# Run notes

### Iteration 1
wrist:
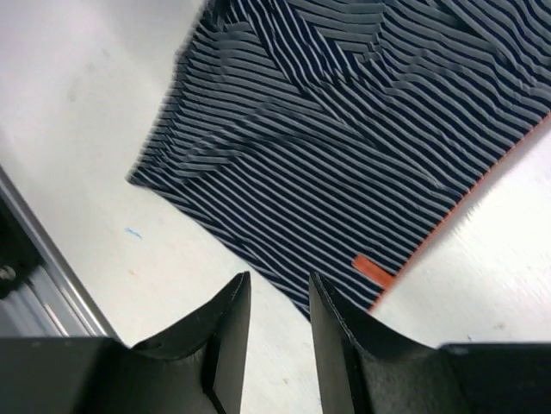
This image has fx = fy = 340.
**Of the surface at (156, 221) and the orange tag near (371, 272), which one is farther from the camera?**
The surface at (156, 221).


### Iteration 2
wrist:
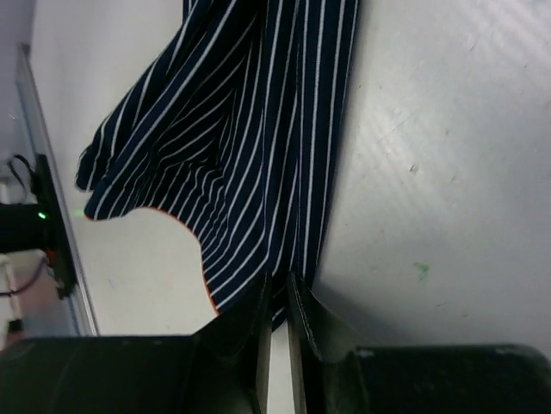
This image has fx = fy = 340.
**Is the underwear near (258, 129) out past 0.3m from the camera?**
No.

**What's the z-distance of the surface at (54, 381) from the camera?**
0.032m.

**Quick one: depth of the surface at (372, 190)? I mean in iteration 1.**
0.237m.


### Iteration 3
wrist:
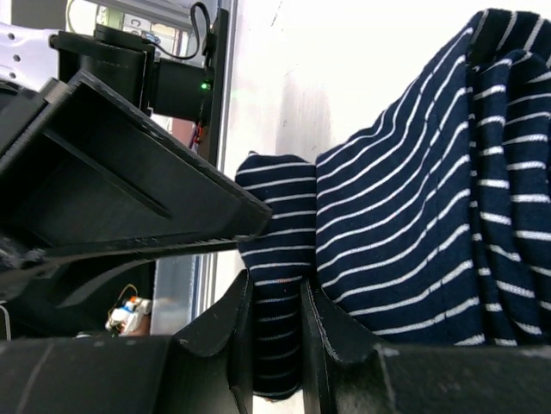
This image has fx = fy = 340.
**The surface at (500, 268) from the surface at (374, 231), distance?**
0.036m.

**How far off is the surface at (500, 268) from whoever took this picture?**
0.071m.

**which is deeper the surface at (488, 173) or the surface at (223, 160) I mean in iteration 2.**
The surface at (223, 160).

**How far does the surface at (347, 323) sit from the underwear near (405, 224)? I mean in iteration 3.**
0.031m.

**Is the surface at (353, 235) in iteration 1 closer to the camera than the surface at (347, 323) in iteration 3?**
No.

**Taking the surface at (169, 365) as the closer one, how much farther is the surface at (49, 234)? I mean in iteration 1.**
0.288m.

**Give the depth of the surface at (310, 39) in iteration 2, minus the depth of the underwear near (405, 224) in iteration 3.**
0.034m.

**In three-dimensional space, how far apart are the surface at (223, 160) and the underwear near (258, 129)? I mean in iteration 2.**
0.030m.

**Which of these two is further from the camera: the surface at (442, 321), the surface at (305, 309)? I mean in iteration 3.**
The surface at (305, 309).

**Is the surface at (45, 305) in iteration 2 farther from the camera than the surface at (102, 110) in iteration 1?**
Yes.

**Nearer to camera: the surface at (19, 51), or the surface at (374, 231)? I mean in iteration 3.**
The surface at (374, 231).

